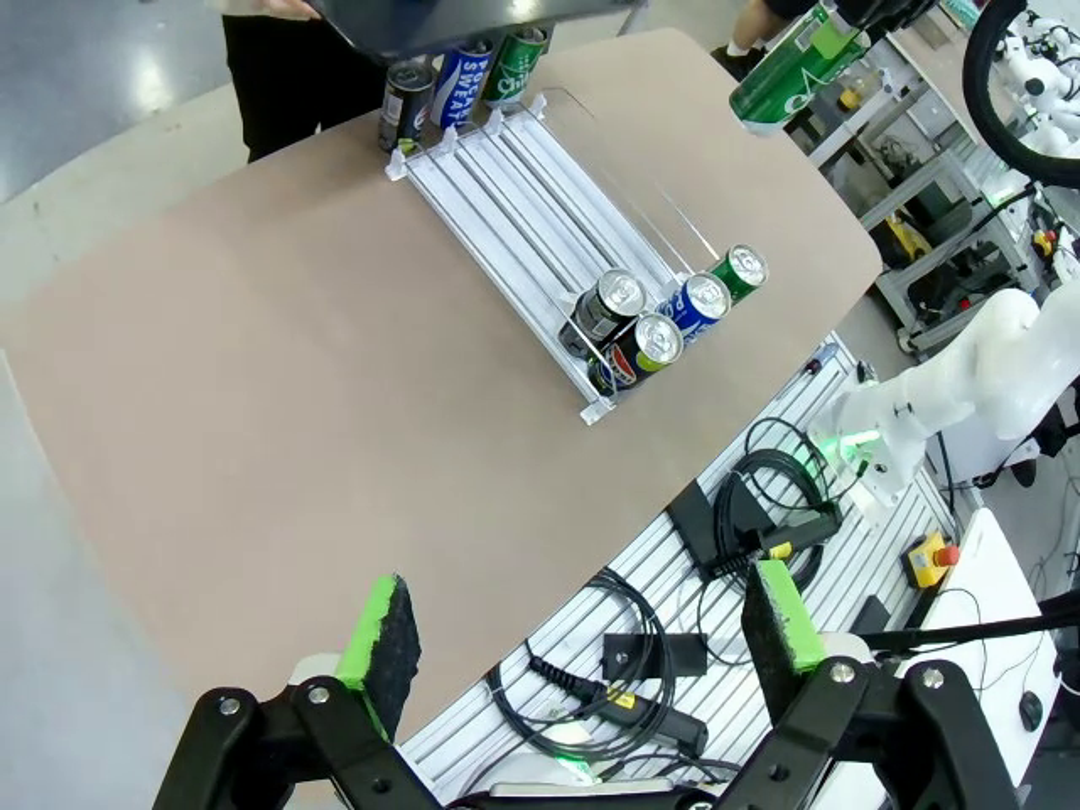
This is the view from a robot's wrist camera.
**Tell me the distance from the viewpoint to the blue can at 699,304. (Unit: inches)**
23 inches

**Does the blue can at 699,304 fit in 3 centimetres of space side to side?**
No

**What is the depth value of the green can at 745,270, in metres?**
0.61 metres

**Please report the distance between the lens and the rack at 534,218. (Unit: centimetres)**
71 centimetres

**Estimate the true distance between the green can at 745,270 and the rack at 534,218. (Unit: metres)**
0.26 metres

